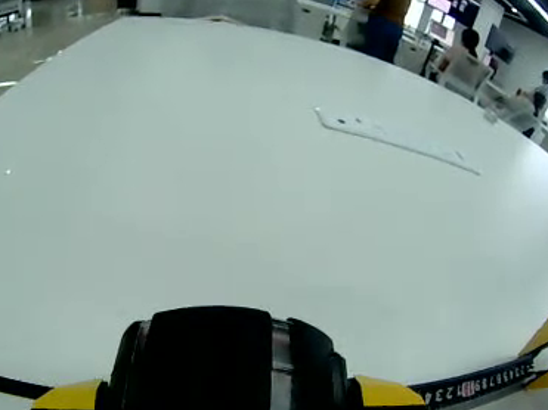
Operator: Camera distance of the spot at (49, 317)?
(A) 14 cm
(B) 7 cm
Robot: (A)
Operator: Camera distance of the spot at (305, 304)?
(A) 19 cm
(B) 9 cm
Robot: (A)
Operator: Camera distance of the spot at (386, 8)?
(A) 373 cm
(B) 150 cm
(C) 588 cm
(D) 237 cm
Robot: (D)
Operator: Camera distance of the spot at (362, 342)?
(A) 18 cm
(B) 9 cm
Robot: (A)
